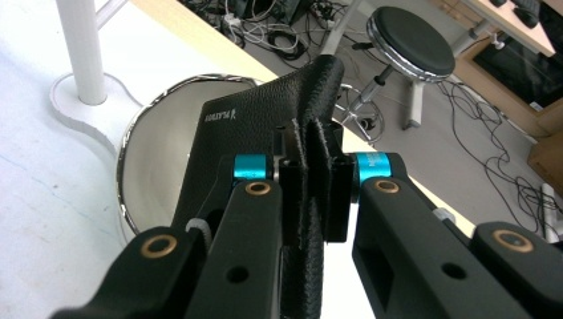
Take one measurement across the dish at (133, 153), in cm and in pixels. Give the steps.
True span: about 9.9 cm
Edges: (121, 217), (215, 74)
Apparent span = sqrt((215 - 121)^2 + (217 - 74)^2) = 171 px
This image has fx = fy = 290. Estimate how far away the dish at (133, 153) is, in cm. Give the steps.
Distance = focal length * true span / apparent span = 290 * 9.9 / 171 = 16.8 cm
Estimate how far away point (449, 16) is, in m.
1.521
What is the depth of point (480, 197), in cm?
150.7
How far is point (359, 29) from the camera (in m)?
1.883
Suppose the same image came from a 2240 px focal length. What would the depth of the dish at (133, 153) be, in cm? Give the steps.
Distance = focal length * true span / apparent span = 2240 * 9.9 / 171 = 129.7 cm
